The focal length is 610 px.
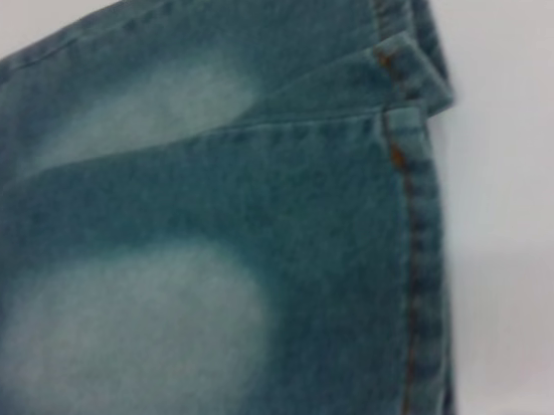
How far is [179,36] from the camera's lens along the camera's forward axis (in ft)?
1.173

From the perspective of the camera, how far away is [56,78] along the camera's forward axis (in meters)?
0.404

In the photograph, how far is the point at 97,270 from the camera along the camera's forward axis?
324 millimetres

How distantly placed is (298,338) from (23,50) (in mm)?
306

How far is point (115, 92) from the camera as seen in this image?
0.370 m

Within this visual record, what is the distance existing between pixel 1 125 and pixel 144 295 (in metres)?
0.191

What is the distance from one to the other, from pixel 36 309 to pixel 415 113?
0.231 meters

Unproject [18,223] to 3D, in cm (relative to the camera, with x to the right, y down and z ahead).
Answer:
(-14.8, 0.9, 34.9)

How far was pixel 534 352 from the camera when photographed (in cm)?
21.8

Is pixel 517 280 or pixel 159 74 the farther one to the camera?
pixel 159 74

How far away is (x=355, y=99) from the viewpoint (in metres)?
0.268

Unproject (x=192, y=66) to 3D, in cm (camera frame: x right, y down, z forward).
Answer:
(-4.8, -8.0, 34.4)

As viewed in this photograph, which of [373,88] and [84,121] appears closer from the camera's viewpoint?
[373,88]

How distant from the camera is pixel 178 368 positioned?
0.286 meters

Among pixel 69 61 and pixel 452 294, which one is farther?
pixel 69 61

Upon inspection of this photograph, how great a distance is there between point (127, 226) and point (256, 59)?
11.1 cm

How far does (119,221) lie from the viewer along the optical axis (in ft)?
1.044

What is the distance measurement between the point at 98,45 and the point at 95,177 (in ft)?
0.369

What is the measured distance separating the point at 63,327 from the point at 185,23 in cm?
18.6

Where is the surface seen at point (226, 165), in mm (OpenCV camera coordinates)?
(-24, -20, 288)

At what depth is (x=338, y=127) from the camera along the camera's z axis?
0.866 ft
